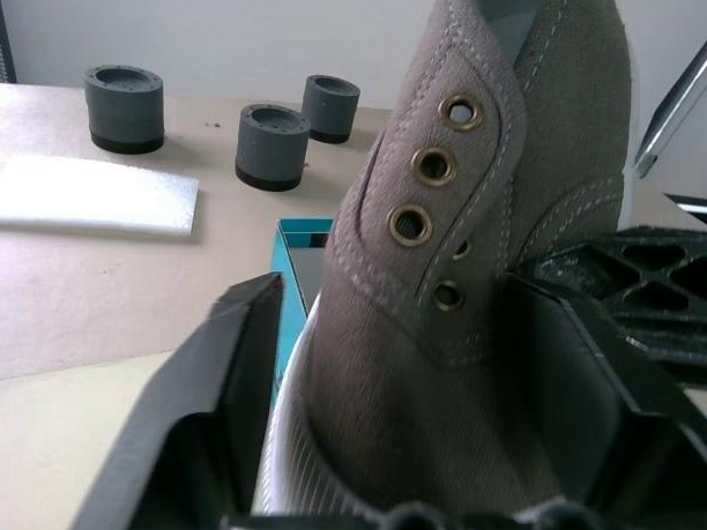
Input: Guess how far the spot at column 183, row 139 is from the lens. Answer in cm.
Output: About 45.0 centimeters
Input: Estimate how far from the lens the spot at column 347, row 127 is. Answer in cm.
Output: About 52.5 centimeters
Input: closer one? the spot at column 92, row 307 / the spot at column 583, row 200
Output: The spot at column 583, row 200
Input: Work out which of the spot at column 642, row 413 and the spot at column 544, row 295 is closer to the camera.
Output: The spot at column 642, row 413
